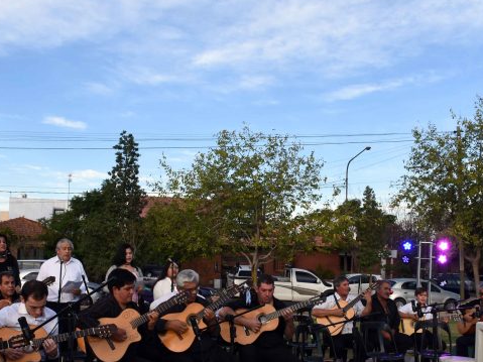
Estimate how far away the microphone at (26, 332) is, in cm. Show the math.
Edges: (24, 316), (31, 346)
Real size across the view ≈ 23.7 cm
Size in the image = sqrt((31 - 24)^2 + (346 - 316)^2) = 31 px
Focal length ≈ 690 px
Depth = focal length * real size / size in the image = 690 * 23.7 / 31 = 527.5 cm
